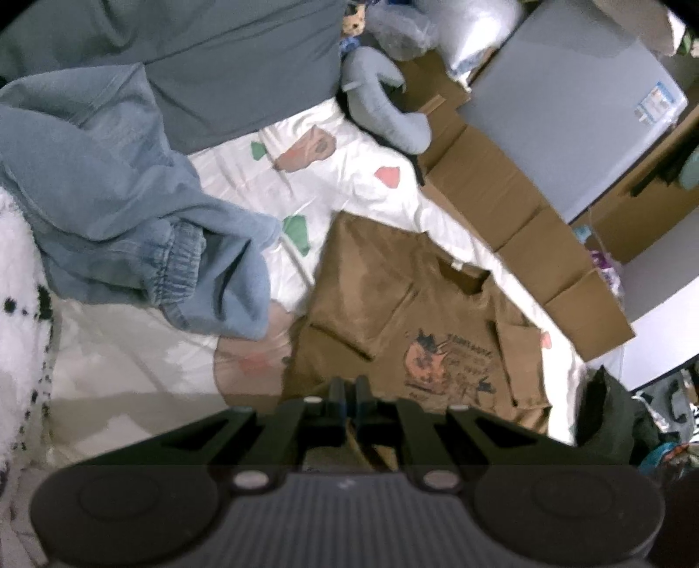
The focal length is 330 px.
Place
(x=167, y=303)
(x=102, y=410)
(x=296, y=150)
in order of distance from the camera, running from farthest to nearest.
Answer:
(x=296, y=150) > (x=167, y=303) > (x=102, y=410)

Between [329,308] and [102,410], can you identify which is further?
[329,308]

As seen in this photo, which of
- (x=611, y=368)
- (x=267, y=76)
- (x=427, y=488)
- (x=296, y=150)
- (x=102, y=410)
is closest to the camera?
(x=427, y=488)

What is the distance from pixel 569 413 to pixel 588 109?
0.756 meters

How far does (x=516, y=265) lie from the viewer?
798 mm

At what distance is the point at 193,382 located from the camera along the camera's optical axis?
1.063 feet

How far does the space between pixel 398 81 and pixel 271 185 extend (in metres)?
0.479

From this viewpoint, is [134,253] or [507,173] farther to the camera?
[507,173]

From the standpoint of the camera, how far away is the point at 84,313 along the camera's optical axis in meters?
0.285

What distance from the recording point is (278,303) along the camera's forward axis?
42.9 cm

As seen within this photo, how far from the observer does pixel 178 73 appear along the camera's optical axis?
1.067 feet

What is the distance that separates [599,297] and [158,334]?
932 millimetres

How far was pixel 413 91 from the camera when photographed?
69.9 cm

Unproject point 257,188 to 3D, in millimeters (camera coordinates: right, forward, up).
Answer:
(-149, 502, 204)

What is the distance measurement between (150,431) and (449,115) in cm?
89.8

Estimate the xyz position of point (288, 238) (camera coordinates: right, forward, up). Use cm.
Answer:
(-8.6, 46.8, 10.5)

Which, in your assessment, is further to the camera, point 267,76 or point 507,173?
point 507,173

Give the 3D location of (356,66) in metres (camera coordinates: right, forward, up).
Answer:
(0.023, 0.553, 0.525)

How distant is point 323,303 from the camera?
1.474ft

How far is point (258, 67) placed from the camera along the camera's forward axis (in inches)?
16.43

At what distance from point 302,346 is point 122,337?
22.5 centimetres

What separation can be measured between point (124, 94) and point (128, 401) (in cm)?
37.4

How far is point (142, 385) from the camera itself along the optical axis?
11.53 inches
